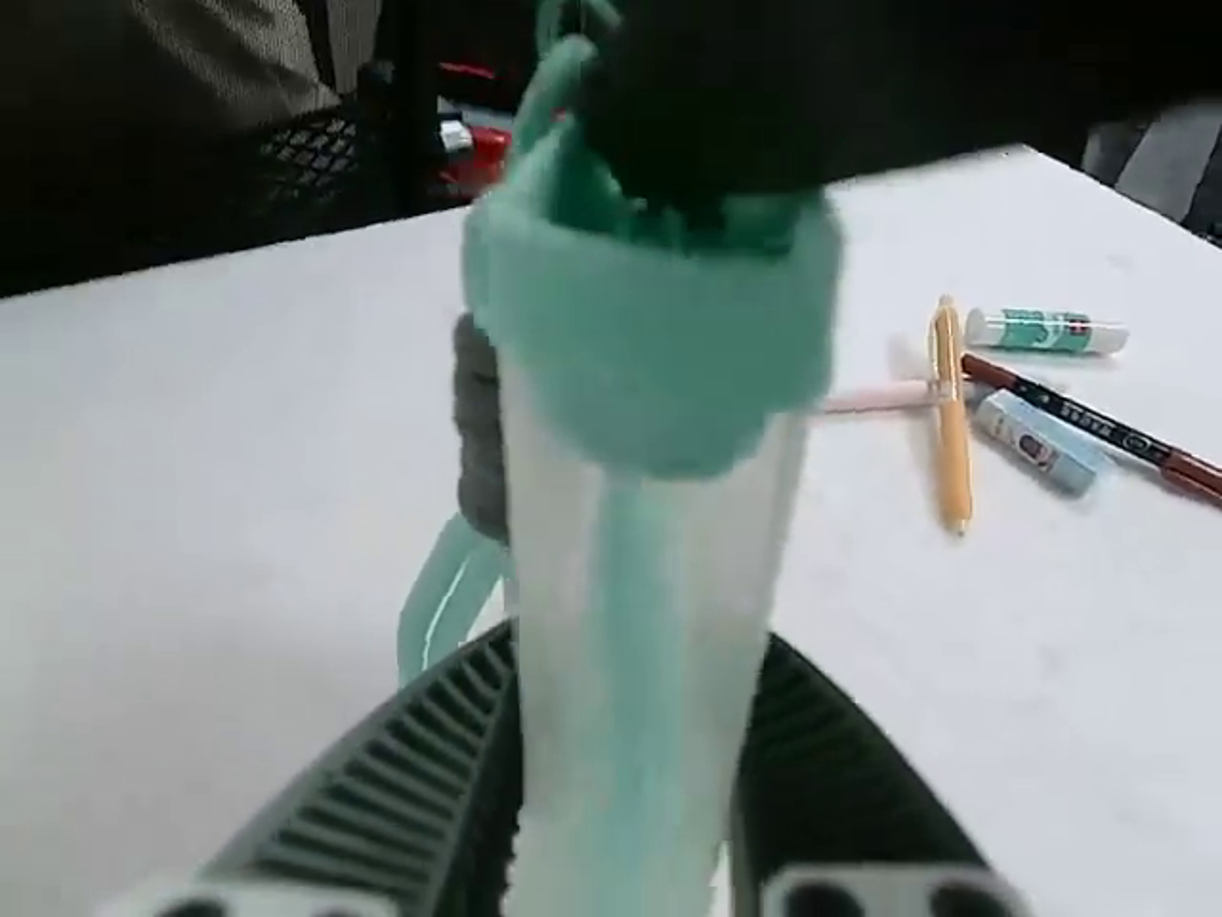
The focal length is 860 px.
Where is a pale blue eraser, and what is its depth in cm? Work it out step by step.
Location: (1041, 440)
Edges: (987, 398), (1095, 480)
Apparent size = √((1095 − 987)² + (480 − 398)²) = 136 px
Physical size ≈ 5.4 cm
Depth = focal length × physical size / apparent size = 860 × 5.4 / 136 = 34.1 cm
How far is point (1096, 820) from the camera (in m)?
0.25
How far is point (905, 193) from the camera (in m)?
0.51
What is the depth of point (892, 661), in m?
0.29
